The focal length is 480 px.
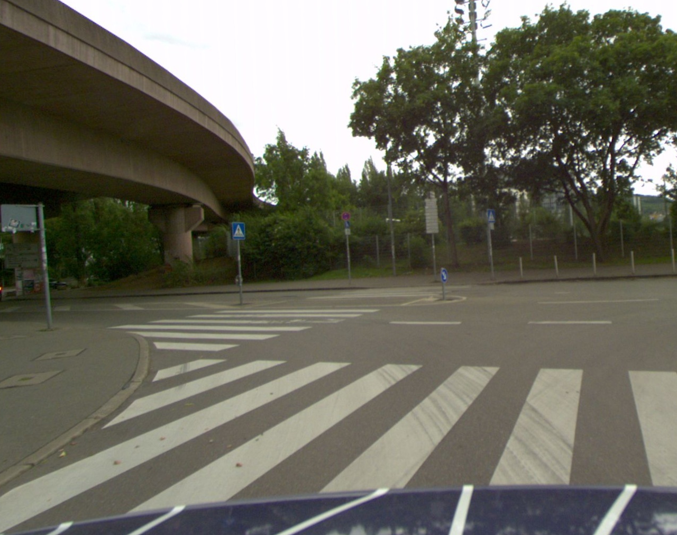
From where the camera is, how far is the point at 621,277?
16.5m

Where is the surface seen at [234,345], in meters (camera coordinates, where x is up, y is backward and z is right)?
(-1.46, -10.11, -1.80)

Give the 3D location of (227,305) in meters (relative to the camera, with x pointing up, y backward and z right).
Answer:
(-1.40, -20.50, -3.92)

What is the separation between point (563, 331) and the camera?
8.21 meters

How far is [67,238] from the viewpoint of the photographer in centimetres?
7600

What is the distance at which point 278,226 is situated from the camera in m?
35.2

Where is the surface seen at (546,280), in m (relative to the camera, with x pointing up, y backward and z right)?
(-0.57, -18.62, 8.62)

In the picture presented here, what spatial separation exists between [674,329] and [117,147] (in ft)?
85.0

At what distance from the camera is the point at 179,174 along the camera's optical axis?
3731cm

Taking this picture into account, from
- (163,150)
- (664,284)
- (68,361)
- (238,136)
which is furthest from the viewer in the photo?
(238,136)

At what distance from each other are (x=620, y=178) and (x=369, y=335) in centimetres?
1847

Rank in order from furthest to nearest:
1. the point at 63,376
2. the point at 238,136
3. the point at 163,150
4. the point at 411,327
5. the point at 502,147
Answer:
the point at 238,136, the point at 163,150, the point at 502,147, the point at 411,327, the point at 63,376

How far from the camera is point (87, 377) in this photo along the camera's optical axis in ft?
26.0

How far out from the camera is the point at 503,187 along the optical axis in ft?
95.0

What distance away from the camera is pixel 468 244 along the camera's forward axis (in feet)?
102

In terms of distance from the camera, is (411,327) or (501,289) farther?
(501,289)

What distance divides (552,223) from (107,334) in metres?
25.0

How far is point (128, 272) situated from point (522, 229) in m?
43.9

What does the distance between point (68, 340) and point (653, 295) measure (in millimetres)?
14390

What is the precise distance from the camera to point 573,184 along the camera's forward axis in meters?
22.9

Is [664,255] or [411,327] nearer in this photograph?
[411,327]

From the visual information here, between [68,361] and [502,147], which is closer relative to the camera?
[68,361]

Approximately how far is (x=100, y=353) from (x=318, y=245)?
23.6m
